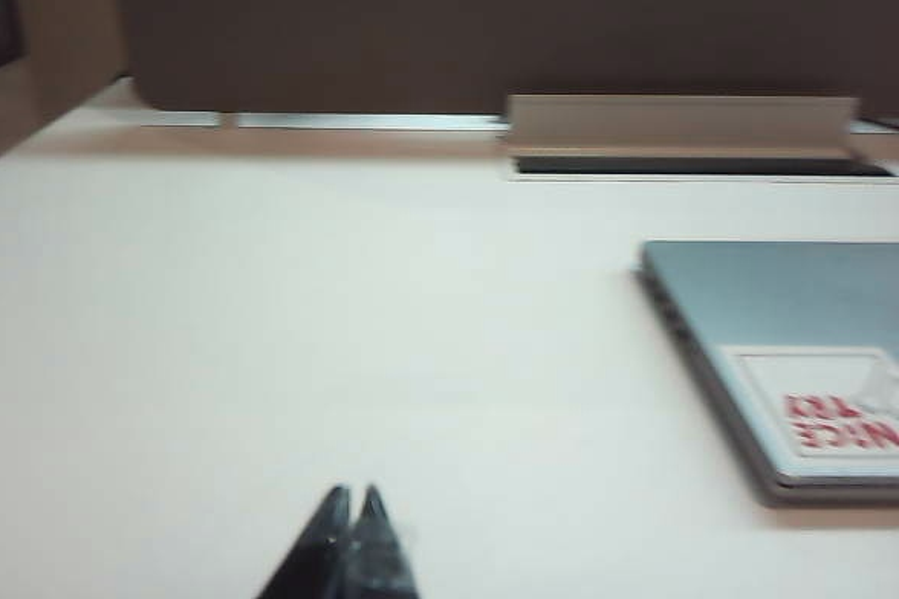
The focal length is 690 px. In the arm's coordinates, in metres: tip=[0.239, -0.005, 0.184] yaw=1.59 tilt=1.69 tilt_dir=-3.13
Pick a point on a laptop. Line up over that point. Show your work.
Laptop: pixel (785, 327)
Spot straight below the gripper: below the image
Offset right in the image ~ 0.216 m
Offset up in the image ~ 0.280 m
Image right, in the arm's axes = (cos(yaw), sin(yaw)) = (cos(1.59), sin(1.59)) = (-0.019, 1.000)
Image up, in the arm's axes = (-sin(yaw), cos(yaw)) = (-1.000, -0.019)
Move = offset right * image right + offset up * image up = 0.216 * (-0.019, 1.000) + 0.280 * (-1.000, -0.019) = (-0.284, 0.211) m
Target = tip + move = (0.239, -0.005) + (-0.284, 0.211) = (-0.045, 0.206) m
Length of the move = sqrt((-0.284)**2 + 0.211**2) = 0.354 m
Lined up before moving (within 0.02 m)? 0.354 >= 0.02, so no
